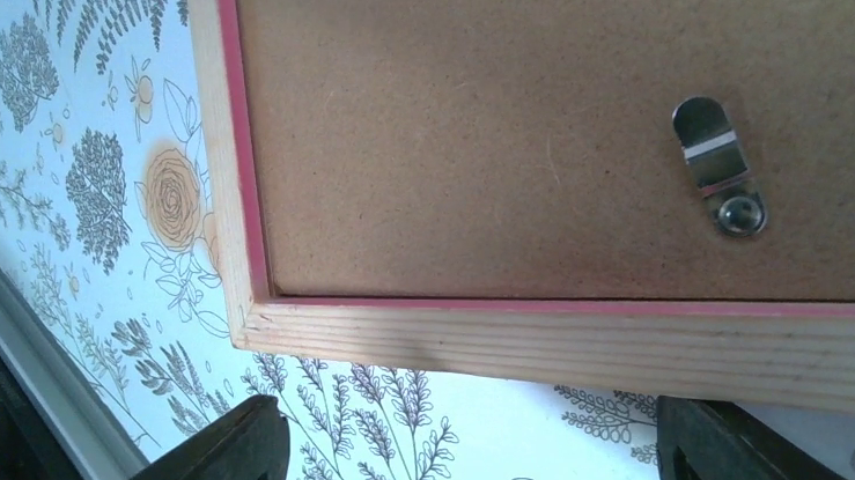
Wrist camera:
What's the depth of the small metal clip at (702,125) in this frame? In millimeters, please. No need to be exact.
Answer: I'd say 78 mm.
